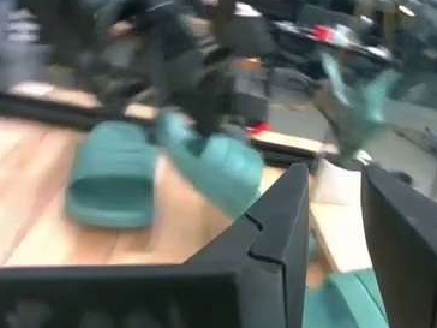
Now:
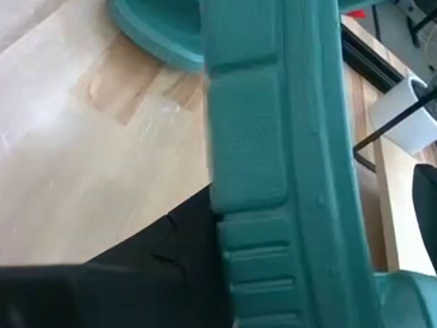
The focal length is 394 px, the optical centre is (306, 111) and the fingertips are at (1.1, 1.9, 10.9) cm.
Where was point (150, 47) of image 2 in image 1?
[108, 222]
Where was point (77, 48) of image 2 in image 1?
[55, 246]
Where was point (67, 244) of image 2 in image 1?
out of view
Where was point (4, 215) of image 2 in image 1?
out of view
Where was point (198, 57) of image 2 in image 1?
[148, 214]
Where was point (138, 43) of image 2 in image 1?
[98, 224]
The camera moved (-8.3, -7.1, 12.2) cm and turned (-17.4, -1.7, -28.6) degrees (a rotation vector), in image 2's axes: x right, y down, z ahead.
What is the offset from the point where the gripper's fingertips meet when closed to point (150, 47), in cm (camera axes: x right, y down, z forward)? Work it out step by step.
Match in image 1: (108, 222)
Lens distortion: small
Without the rotation = (108, 222) rotated by (17.4, 1.7, 28.6) degrees = (123, 1)
Shift in y = 1 − 47 = -46 px
Pixels from centre = 1 − 111 = -110 px
Depth = (focal length × move down − pixels from centre × move ahead) ÷ shift = (394 × (-7.1) − (-110) × 12.2) ÷ (-46) = (-2797.4 − (-1342)) ÷ (-46) = -1455.4 ÷ (-46) = 31.6 cm
Right of the camera = (x − centre x) × depth ÷ focal length = (150 − 306) × 31.6 ÷ 394 = -12.5 cm
Down from the camera = (y − centre y) × depth ÷ focal length = (47 − 111) × 31.6 ÷ 394 = -5.1 cm
Offset = (right, down, depth) − fingertips = (-12.5, -5.1, 31.6) − (1.1, 1.9, 10.9) = (-13.6, -7.0, 20.7) cm
Would closing now pinch that exact spot? no
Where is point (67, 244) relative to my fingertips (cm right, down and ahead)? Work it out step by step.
Match in image 1: out of view, so can't triangulate
Estimated depth ≈ 20.9 cm
Right of the camera = (x − centre x) × depth ÷ focal length = (67 − 306) × 20.9 ÷ 394 = -12.7 cm
Down from the camera = (y − centre y) × depth ÷ focal length = (244 − 111) × 20.9 ÷ 394 = 7.1 cm
Offset = (right, down, depth) − fingertips = (-12.7, 7.1, 20.9) − (1.1, 1.9, 10.9) = (-13.8, 5.2, 10.0) cm
Would closing now pinch that exact spot? no
